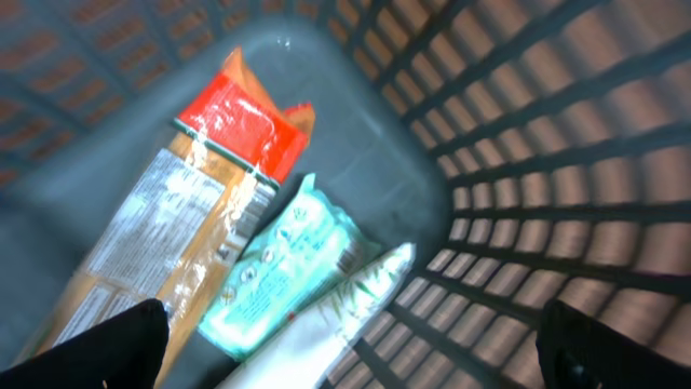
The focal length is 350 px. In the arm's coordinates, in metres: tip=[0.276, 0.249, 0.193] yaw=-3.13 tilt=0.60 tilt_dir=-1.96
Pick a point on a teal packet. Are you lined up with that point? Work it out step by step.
Teal packet: pixel (310, 249)
Going straight down, the gripper lands at: (289, 263)
Offset right in the picture ≈ 0.014 m
Offset up in the picture ≈ 0.010 m
Picture right, in the arm's axes = (cos(yaw), sin(yaw)) = (cos(-3.13), sin(-3.13)) = (-1.000, -0.012)
Picture up, in the arm's axes = (-sin(yaw), cos(yaw)) = (0.012, -1.000)
Move = offset right · picture right + offset up · picture up = 0.014 · (-1.000, -0.012) + 0.010 · (0.012, -1.000) = (-0.014, -0.010) m
New position = tip + move = (0.276, 0.249) + (-0.014, -0.010) = (0.262, 0.239) m
Length of the move = √((-0.014)² + (-0.010)²) = 0.017 m
Lined up (within 0.02 m)? 0.017 < 0.02, so yes
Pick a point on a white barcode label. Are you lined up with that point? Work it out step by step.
White barcode label: pixel (243, 228)
Going straight down, the gripper lands at: (289, 263)
Offset right in the picture ≈ -0.031 m
Offset up in the picture ≈ 0.024 m
Picture right, in the arm's axes = (cos(yaw), sin(yaw)) = (cos(-3.13), sin(-3.13)) = (-1.000, -0.012)
Picture up, in the arm's axes = (-sin(yaw), cos(yaw)) = (0.012, -1.000)
Move = offset right · picture right + offset up · picture up = -0.031 · (-1.000, -0.012) + 0.024 · (0.012, -1.000) = (0.031, -0.024) m
New position = tip + move = (0.276, 0.249) + (0.031, -0.024) = (0.307, 0.225) m
Length of the move = √(0.031² + (-0.024)²) = 0.039 m
Lined up (within 0.02 m)? 0.039 ≥ 0.02, so no
